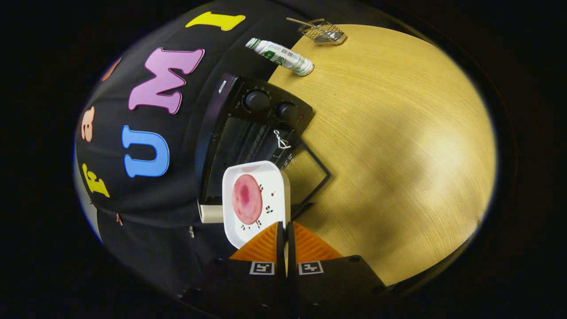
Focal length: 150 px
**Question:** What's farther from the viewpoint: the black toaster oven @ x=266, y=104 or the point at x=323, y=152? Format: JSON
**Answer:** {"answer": "point at x=323, y=152"}

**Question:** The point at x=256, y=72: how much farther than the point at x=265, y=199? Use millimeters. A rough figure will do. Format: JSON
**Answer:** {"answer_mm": 339}

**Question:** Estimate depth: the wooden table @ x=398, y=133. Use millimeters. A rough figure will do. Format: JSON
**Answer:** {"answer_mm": 175}

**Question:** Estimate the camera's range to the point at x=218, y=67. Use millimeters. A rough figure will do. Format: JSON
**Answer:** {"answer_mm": 427}

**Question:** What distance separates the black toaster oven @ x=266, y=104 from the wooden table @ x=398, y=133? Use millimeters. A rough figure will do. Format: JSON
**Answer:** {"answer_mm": 222}

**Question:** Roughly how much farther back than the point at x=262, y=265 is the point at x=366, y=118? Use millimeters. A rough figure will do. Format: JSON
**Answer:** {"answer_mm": 157}

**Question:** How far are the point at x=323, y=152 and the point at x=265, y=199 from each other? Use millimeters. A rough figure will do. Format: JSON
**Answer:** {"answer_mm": 171}

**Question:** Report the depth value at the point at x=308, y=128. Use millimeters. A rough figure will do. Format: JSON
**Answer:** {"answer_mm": 330}

